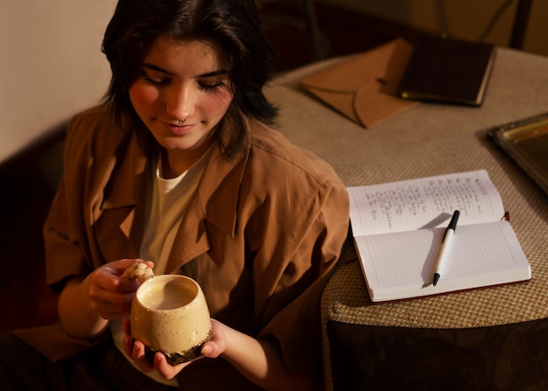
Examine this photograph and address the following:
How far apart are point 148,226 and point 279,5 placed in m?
2.32

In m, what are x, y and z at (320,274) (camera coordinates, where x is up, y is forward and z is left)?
(-0.13, 1.14, -0.08)

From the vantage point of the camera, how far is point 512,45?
7.47ft

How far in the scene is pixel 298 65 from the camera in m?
2.88

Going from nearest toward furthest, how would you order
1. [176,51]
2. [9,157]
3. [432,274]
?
[176,51] < [432,274] < [9,157]

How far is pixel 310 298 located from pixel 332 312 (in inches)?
1.9

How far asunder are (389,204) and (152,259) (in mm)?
425

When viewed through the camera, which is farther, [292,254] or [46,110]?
[46,110]

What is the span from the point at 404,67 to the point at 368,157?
0.38m

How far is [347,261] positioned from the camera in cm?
119

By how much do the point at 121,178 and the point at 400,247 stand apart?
49 cm

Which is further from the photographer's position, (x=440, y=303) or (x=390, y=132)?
(x=390, y=132)

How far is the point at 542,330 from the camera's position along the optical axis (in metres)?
1.06

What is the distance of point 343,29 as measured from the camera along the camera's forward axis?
3102 millimetres

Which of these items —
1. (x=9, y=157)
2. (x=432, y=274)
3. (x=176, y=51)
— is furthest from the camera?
(x=9, y=157)

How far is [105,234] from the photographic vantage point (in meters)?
1.23

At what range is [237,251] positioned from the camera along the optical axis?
44.2 inches

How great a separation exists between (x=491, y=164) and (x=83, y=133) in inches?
31.0

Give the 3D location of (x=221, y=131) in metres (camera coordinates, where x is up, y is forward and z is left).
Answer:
(0.10, 1.11, 0.08)

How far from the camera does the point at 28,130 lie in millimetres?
1492

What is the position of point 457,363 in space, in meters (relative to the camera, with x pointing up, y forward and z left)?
(-0.25, 1.05, -0.27)

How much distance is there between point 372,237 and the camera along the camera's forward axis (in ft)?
3.96

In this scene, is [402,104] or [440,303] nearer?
[440,303]
